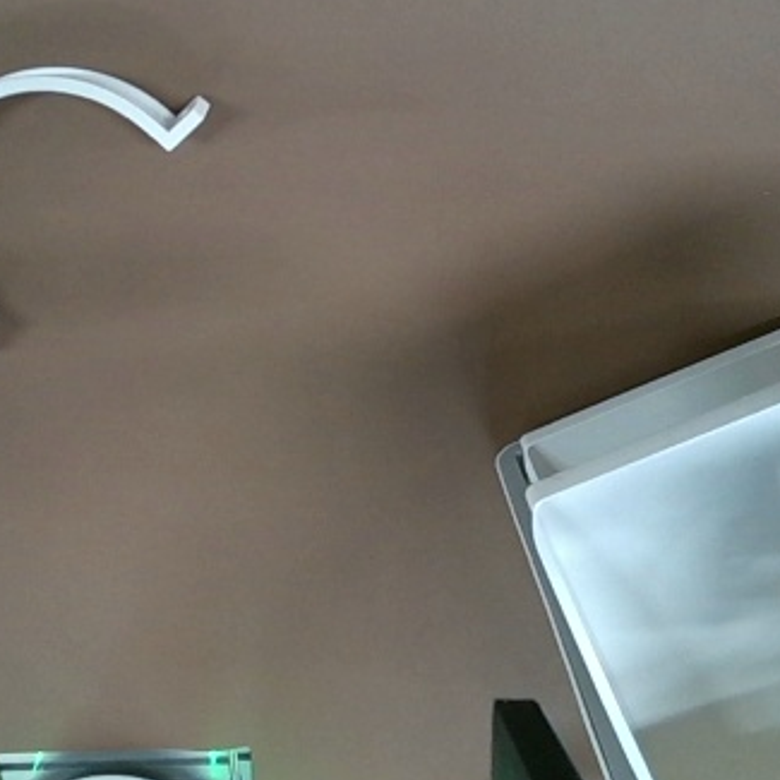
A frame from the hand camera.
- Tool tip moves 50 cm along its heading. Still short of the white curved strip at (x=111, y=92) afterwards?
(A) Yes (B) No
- B
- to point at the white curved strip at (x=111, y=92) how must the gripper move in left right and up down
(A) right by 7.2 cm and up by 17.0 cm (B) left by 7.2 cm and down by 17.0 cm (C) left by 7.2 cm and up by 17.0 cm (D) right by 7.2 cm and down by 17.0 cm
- C
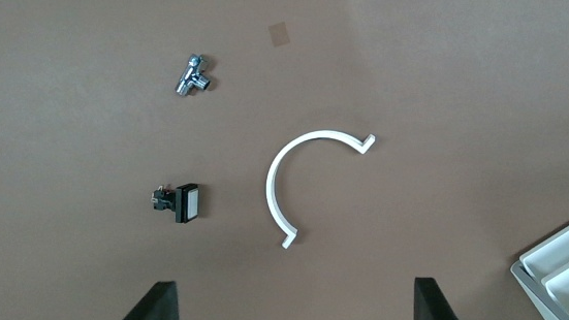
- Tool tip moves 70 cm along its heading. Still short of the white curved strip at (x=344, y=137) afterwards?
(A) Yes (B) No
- B
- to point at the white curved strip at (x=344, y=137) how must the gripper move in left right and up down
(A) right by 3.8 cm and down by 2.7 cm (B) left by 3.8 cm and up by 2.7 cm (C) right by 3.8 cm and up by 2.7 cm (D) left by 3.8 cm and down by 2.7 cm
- C
